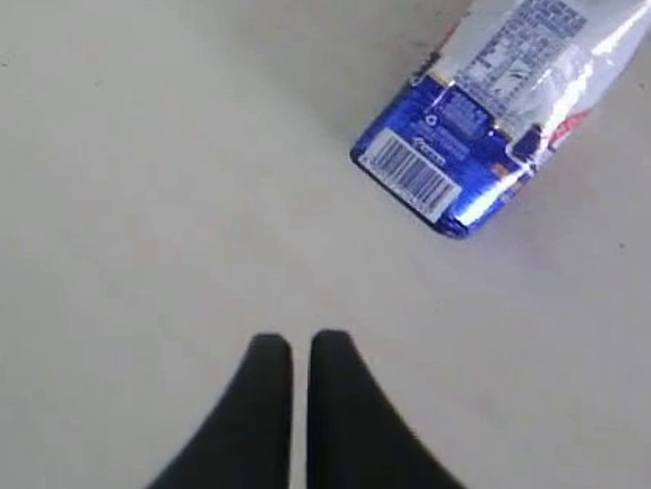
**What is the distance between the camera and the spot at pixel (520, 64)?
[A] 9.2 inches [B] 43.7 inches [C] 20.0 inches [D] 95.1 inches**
[A]

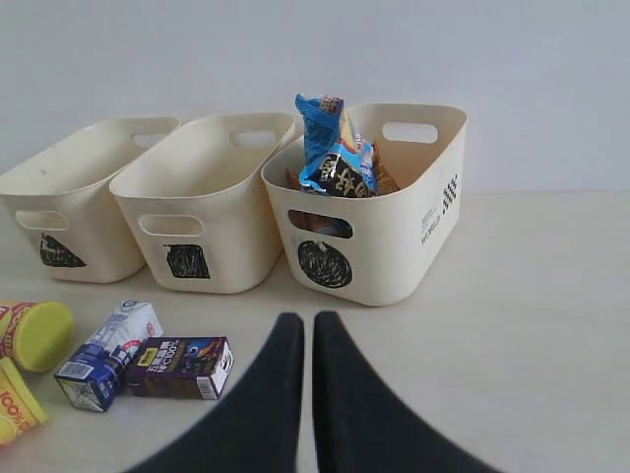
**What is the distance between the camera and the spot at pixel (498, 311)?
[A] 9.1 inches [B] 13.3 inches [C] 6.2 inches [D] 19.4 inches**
[D]

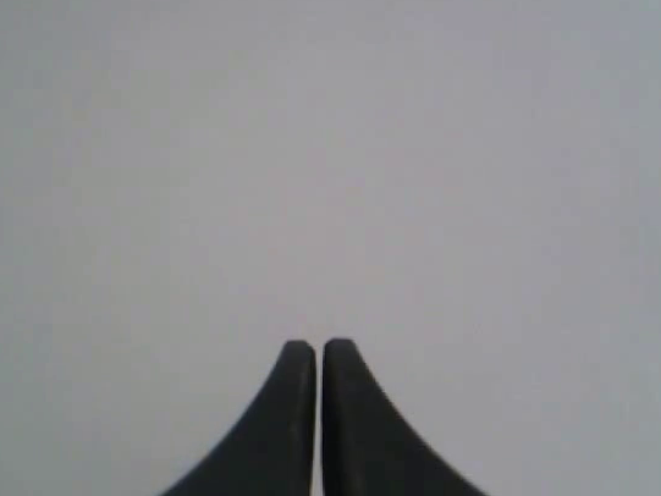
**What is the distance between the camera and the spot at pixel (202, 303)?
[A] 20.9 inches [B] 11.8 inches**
[B]

